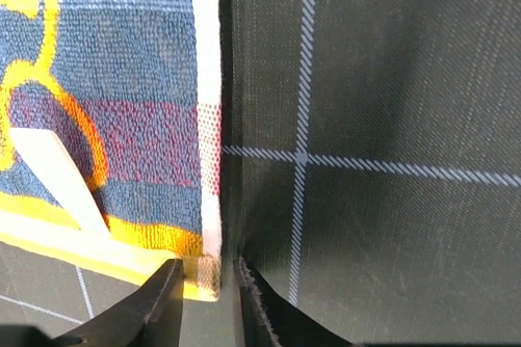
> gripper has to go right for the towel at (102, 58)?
No.
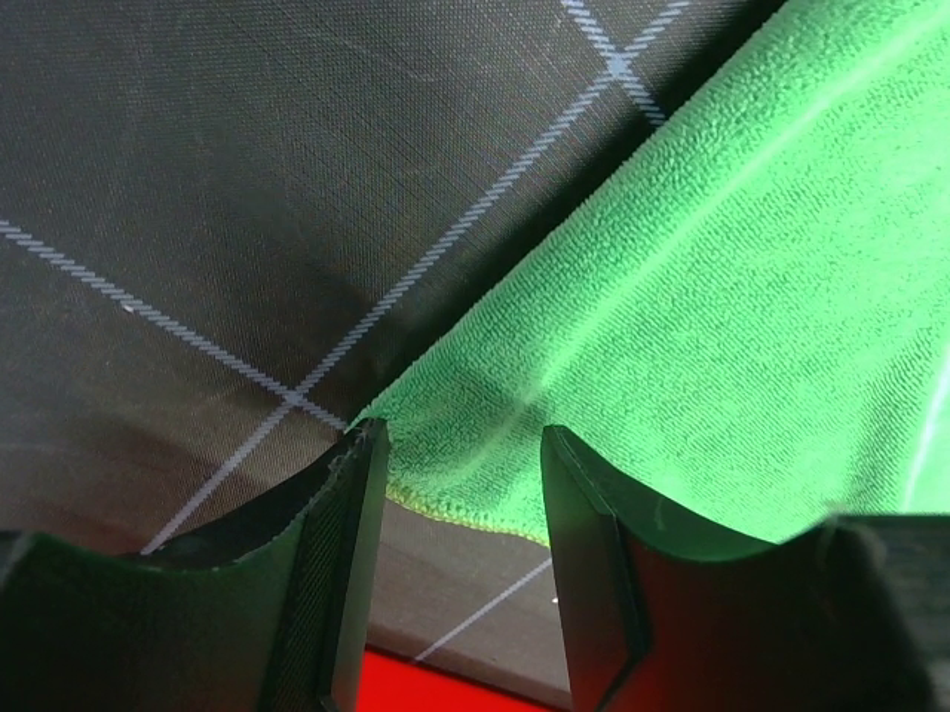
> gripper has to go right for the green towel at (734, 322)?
Yes.
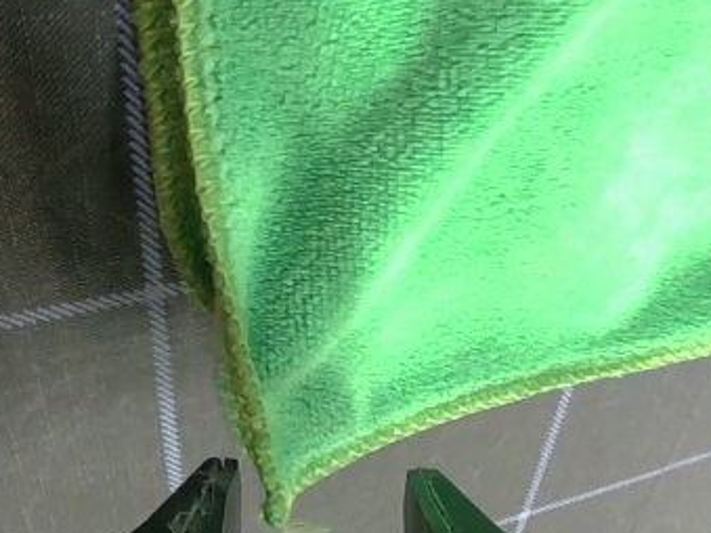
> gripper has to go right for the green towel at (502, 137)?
Yes.
